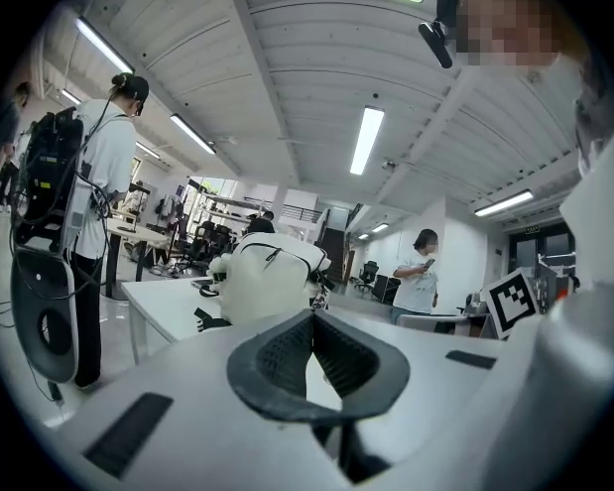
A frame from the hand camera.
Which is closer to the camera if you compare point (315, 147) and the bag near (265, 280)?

The bag near (265, 280).

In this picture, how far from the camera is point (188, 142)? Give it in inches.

Approximately 102.3 inches.

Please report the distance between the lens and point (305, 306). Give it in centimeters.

Depth: 43.8 centimeters.

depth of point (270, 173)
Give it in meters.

The camera is 3.693 meters from point (270, 173).

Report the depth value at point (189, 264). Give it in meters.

About 2.865 meters from the camera.

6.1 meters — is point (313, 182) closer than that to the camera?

yep

